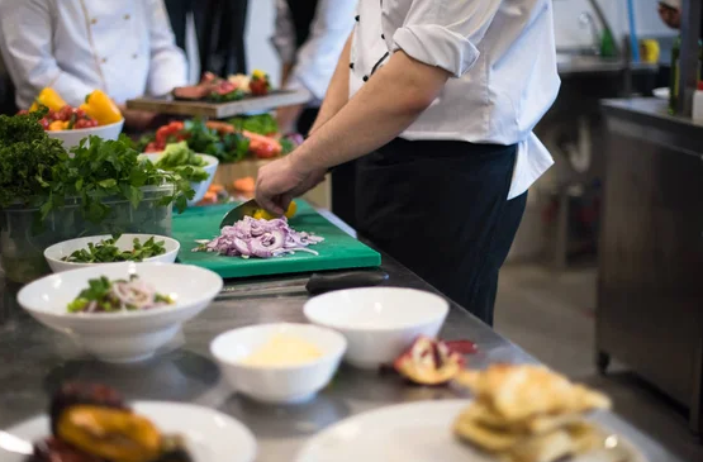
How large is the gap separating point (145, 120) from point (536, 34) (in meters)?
1.74

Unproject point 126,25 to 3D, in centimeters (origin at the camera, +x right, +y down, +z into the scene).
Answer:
(-85, -77, 350)

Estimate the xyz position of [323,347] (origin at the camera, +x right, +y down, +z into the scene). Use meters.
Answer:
(-0.03, 0.14, 1.13)

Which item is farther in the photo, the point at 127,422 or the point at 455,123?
the point at 455,123

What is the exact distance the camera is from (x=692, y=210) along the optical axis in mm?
3148

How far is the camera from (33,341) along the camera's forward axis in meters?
1.39

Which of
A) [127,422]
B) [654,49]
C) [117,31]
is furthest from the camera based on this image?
[654,49]

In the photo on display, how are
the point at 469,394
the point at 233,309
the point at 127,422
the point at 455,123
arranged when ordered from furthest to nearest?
the point at 455,123 > the point at 233,309 > the point at 469,394 > the point at 127,422

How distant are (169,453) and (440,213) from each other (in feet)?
3.91

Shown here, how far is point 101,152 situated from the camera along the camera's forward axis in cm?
163

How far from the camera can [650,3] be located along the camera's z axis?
19.7 feet

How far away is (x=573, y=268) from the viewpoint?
17.3ft

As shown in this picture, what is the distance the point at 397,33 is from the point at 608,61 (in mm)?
3941

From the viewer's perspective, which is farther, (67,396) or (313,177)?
(313,177)

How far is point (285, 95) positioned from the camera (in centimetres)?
327

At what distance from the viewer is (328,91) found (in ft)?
7.68

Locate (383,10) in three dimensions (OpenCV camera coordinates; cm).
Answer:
(7, -47, 198)

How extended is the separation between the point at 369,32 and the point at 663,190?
1696 mm

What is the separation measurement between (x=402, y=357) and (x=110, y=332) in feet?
1.23

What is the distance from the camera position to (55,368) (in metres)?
1.28

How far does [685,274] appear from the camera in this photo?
3.17 metres

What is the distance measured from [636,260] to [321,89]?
1669 mm

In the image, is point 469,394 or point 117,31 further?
point 117,31
